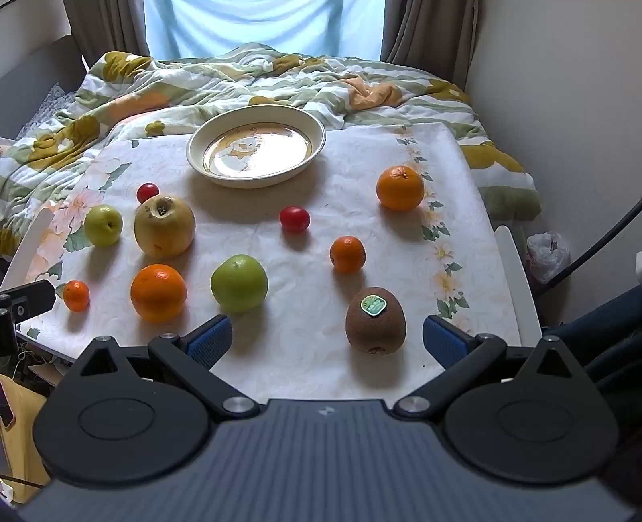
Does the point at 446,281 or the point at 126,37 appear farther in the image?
the point at 126,37

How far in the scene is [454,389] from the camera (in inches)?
2.36

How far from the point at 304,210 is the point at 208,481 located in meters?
0.29

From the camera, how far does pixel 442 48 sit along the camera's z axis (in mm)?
1125

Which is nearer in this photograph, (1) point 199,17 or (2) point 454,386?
(2) point 454,386

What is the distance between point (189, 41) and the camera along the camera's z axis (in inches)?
47.75

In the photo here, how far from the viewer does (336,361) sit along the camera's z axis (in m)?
0.24

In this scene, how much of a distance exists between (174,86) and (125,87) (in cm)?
24.5

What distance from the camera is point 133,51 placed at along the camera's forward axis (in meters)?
1.06

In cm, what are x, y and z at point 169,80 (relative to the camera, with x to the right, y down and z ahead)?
(-52.4, -56.2, 79.6)

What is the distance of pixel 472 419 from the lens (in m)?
0.05

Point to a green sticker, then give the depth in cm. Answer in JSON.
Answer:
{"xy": [374, 306], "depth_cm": 23.3}

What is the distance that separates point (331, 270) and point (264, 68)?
40.84 inches

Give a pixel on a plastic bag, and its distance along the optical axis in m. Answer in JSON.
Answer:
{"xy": [547, 255], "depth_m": 0.643}

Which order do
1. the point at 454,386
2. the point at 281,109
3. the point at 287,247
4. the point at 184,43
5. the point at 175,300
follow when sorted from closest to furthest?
the point at 454,386 < the point at 175,300 < the point at 287,247 < the point at 281,109 < the point at 184,43

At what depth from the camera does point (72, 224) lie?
317 millimetres

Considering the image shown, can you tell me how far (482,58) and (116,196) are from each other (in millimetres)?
1379

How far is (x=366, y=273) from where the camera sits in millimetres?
298

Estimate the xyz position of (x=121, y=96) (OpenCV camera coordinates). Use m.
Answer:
(-0.705, -0.521, 0.765)
